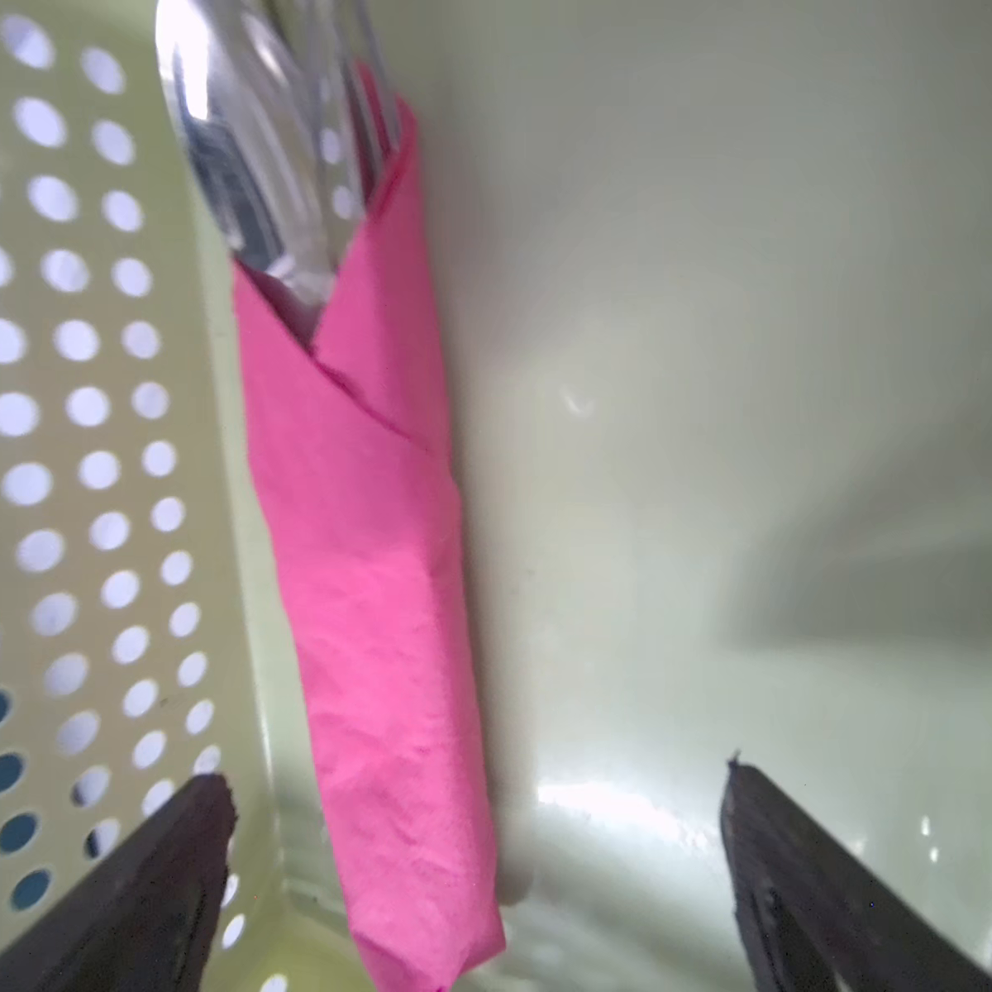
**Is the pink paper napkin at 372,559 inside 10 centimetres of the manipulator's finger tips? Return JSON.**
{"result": true}

